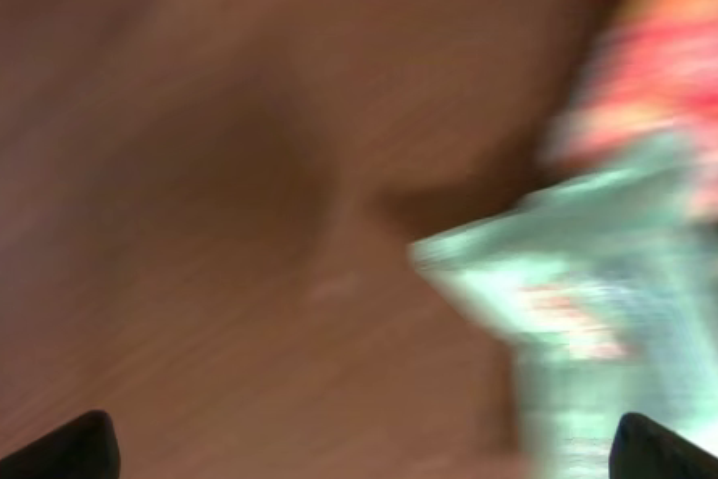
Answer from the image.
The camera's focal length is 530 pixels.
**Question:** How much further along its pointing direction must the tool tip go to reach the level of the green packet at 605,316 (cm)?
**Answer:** 8.6 cm

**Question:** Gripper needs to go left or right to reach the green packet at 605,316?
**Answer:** right

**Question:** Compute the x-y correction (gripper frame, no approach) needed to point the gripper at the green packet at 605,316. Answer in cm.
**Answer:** right by 8.6 cm, down by 2.6 cm

